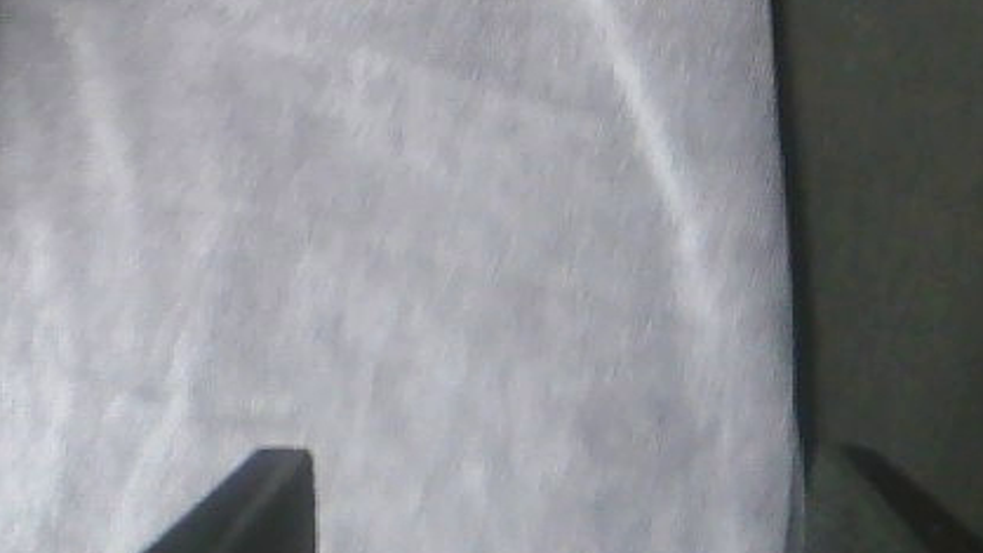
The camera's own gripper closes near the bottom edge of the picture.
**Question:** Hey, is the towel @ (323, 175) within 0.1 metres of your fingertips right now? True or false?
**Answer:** False.

